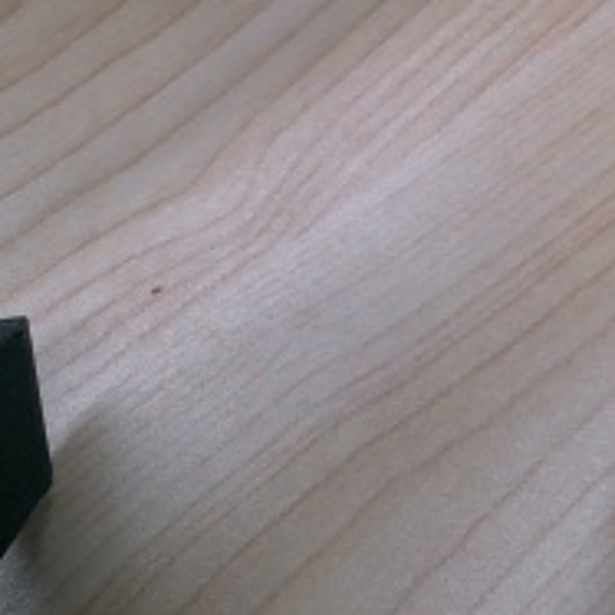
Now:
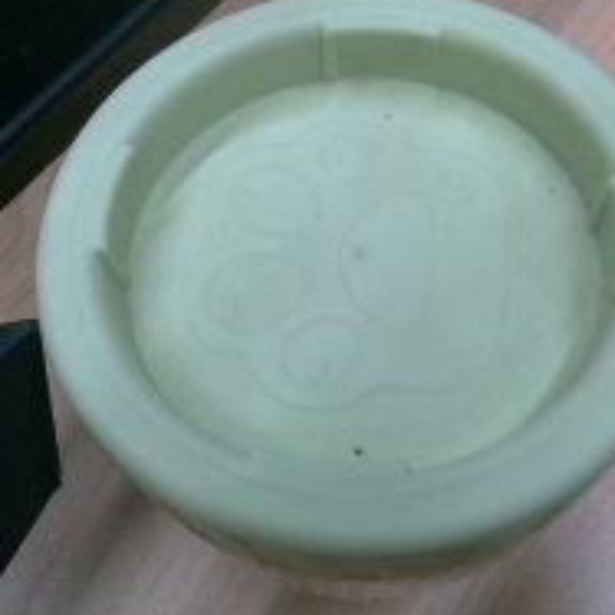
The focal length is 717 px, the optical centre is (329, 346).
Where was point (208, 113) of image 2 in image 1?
out of view
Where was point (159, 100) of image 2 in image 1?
out of view
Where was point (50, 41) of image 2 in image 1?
out of view
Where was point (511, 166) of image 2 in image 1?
out of view
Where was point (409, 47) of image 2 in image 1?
out of view
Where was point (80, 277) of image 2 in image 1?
out of view
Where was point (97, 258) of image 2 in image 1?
out of view
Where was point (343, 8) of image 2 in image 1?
out of view
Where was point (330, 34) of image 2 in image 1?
out of view
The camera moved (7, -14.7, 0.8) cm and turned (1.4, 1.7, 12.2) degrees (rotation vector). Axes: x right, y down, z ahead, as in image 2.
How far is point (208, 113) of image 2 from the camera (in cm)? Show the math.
In image 1: out of view, so can't triangulate
Estimated depth ≈ 9.0 cm
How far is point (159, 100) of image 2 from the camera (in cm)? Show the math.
In image 1: out of view, so can't triangulate
Estimated depth ≈ 8.6 cm
